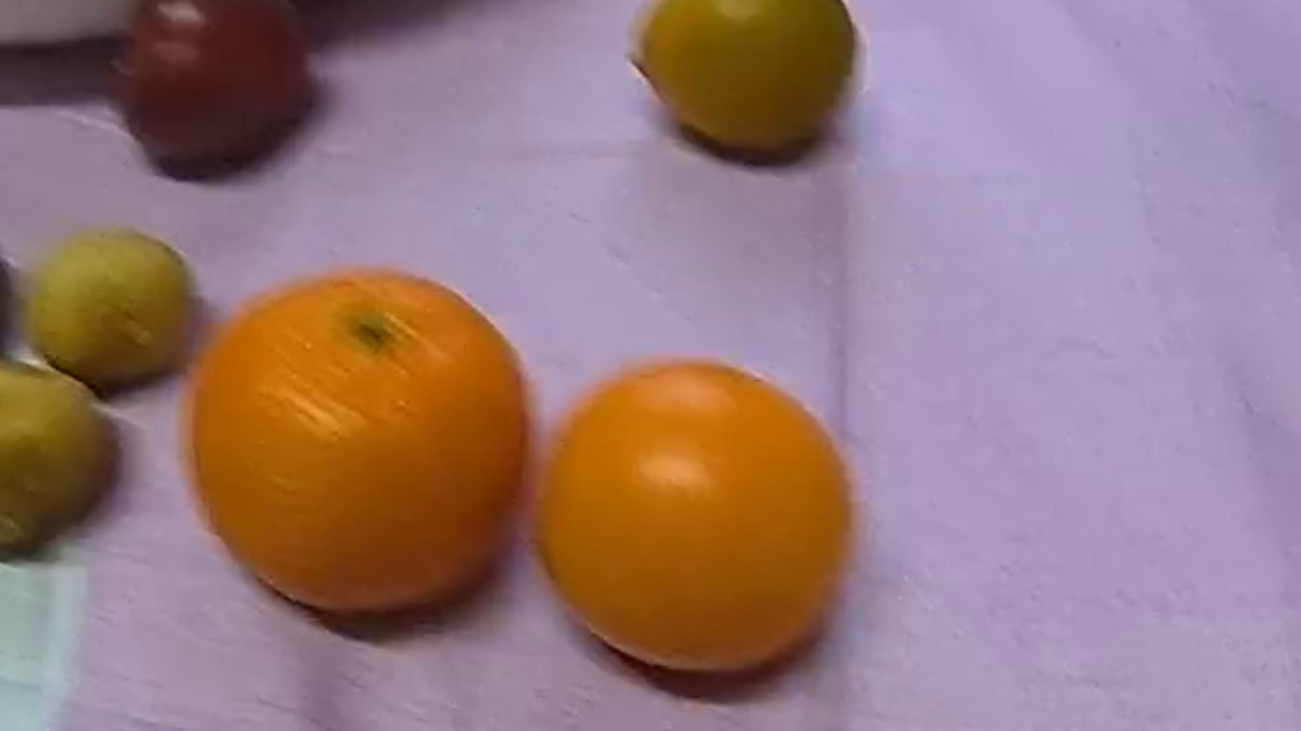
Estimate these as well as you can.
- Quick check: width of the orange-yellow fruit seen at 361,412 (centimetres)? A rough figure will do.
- ~4 centimetres
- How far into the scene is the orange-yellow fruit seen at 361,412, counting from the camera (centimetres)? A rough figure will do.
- ~13 centimetres
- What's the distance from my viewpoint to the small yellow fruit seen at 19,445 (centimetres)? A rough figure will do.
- ~15 centimetres
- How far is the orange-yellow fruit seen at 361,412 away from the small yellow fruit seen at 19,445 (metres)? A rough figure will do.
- ~0.06 metres
